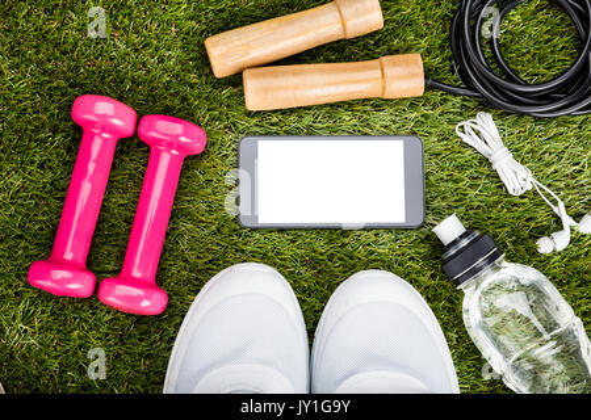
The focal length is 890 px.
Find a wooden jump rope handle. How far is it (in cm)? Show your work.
Position in the image: (332, 82)
Opposite edges: (244, 91), (423, 74)
Size in the image = √((423 - 244)² + (91 - 74)²) = 180 px
True size ≈ 13.5 cm
Distance from the camera = focal length × true size / size in the image = 890 × 13.5 / 180 = 66.8 cm
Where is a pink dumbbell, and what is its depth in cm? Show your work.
Position in the image: (83, 197)
Opposite edges: (57, 294), (109, 97)
Size in the image = √((109 - 57)² + (294 - 97)²) = 204 px
True size ≈ 15.0 cm
Distance from the camera = focal length × true size / size in the image = 890 × 15.0 / 204 = 65.4 cm
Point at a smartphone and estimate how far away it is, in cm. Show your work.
Position in the image: (331, 181)
Opposite edges: (239, 183), (423, 181)
Size in the image = √((423 - 239)² + (183 - 181)²) = 184 px
True size ≈ 14.4 cm
Distance from the camera = focal length × true size / size in the image = 890 × 14.4 / 184 = 69.7 cm
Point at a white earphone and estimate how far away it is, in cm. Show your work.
Position in the image: (519, 177)
Opposite edges: (469, 120), (569, 242)
Size in the image = √((569 - 469)² + (242 - 120)²) = 158 px
True size ≈ 12.2 cm
Distance from the camera = focal length × true size / size in the image = 890 × 12.2 / 158 = 68.7 cm
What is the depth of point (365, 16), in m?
0.665
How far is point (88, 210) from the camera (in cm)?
65.4
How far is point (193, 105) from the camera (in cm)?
70.0
